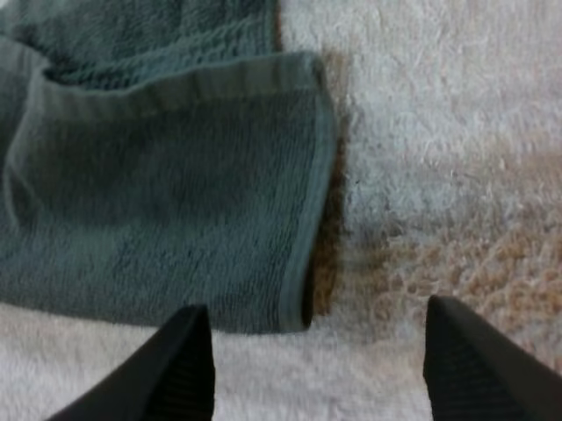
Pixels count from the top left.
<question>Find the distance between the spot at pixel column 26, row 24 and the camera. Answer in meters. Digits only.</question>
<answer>0.253</answer>
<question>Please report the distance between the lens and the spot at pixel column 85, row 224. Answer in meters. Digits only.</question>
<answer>0.227</answer>
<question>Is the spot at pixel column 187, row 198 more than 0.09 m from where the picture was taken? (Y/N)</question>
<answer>Y.</answer>
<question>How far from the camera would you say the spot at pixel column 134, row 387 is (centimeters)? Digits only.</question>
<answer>6.9</answer>
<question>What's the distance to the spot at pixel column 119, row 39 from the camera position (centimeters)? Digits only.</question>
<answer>23.2</answer>
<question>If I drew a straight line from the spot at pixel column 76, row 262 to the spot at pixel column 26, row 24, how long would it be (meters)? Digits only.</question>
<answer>0.118</answer>
